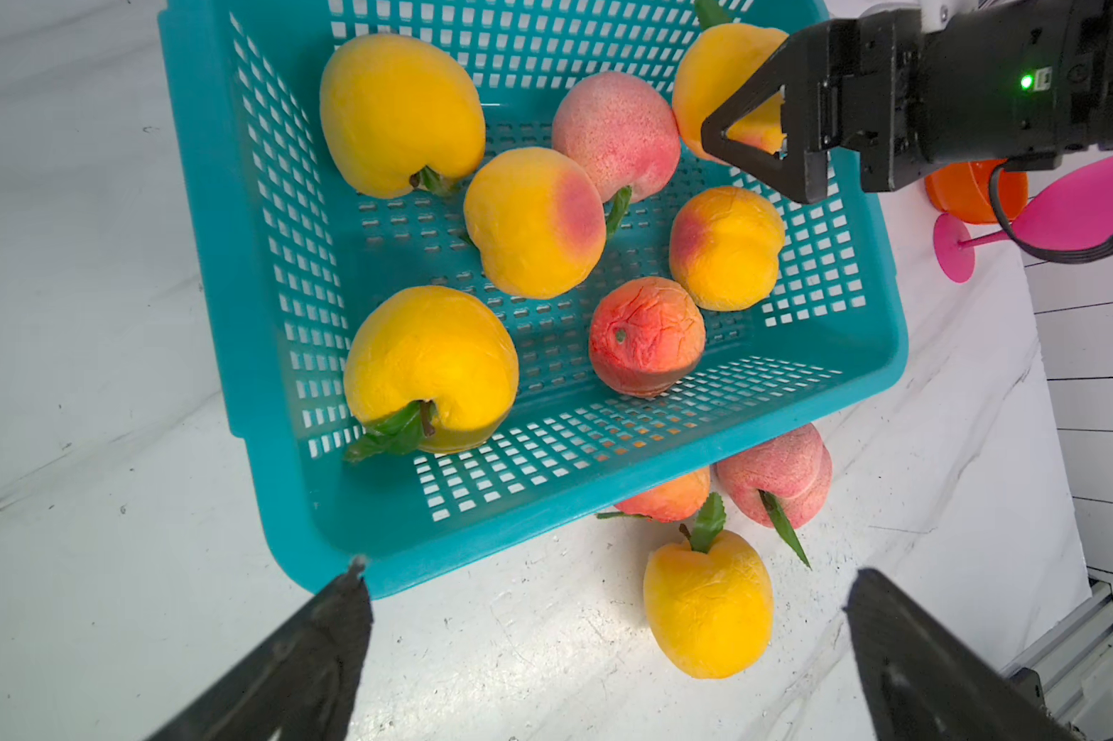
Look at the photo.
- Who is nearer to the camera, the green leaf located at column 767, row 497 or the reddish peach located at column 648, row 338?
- the reddish peach
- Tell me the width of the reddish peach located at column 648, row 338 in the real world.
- 69 millimeters
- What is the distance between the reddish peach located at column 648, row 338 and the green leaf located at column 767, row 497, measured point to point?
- 134 millimeters
